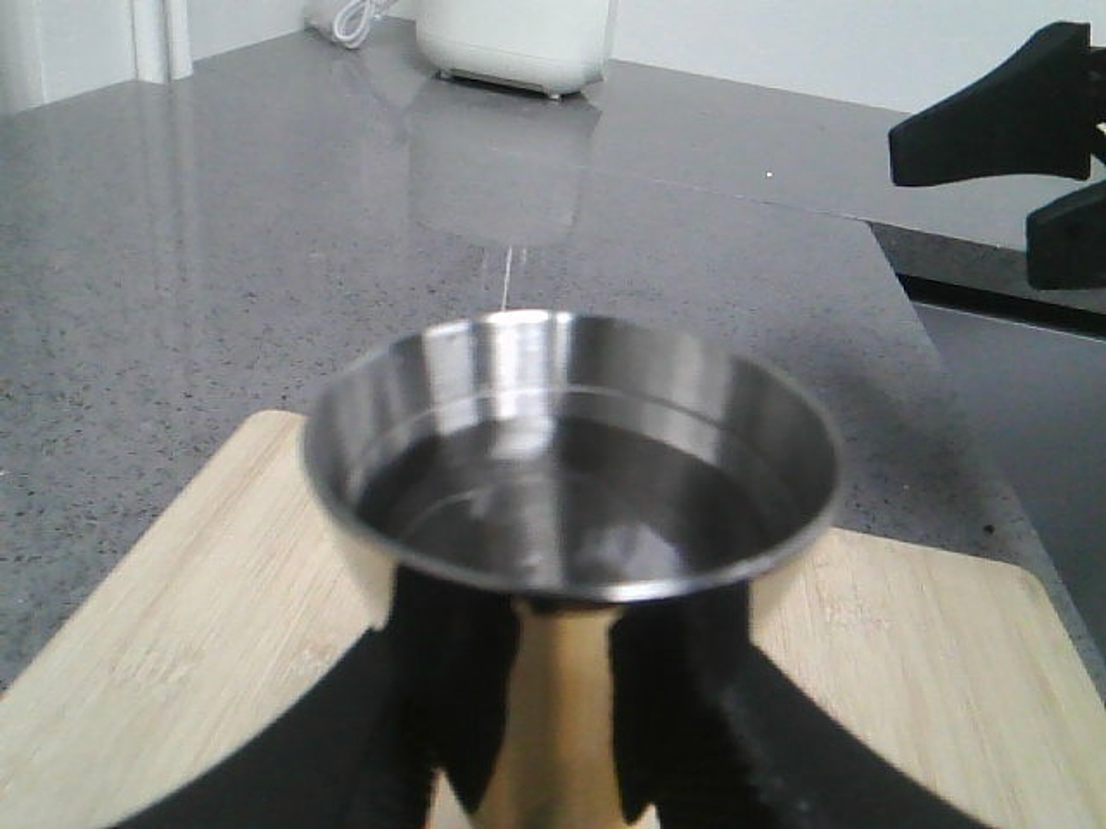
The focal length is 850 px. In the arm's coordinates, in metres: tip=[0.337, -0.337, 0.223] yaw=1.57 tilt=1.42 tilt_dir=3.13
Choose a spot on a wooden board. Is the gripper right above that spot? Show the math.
Wooden board: pixel (939, 651)
Spot straight below the gripper: (551, 621)
Offset right in the image ≈ 0.127 m
Offset up in the image ≈ 0.097 m (measured parallel to the ground, though from here the point appears below the landing spot)
Image right, in the arm's axes = (cos(yaw), sin(yaw)) = (cos(1.57), sin(1.57)) = (0.001, 1.000)
Image up, in the arm's axes = (-sin(yaw), cos(yaw)) = (-1.000, 0.001)
Move = offset right × image right + offset up × image up = 0.127 × (0.001, 1.000) + 0.097 × (-1.000, 0.001) = (-0.097, 0.127) m
New position = tip + move = (0.337, -0.337) + (-0.097, 0.127) = (0.240, -0.210) m
Distance to move = √((-0.097)² + 0.127²) = 0.160 m
Lined up (within 0.02 m)? 0.160 ≥ 0.02, so no
